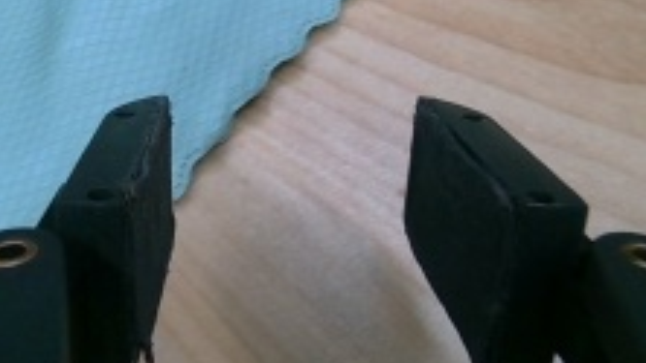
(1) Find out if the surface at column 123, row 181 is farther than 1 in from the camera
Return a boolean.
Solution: True
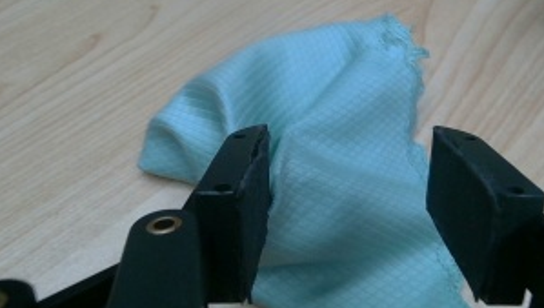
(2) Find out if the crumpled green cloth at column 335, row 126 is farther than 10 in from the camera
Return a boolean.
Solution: False
